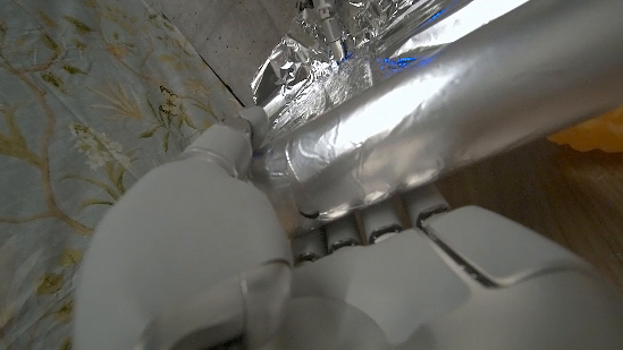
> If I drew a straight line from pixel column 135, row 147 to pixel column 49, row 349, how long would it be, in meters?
Close to 0.332 m.
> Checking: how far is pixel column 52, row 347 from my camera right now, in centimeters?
That's 33.2 cm.
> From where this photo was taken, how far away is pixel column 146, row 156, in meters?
Roughly 0.540 m from the viewpoint.
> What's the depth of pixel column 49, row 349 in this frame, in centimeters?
About 32.9 cm.
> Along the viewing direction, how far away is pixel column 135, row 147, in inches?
It's 20.8 in away.
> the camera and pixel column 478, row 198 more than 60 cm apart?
no
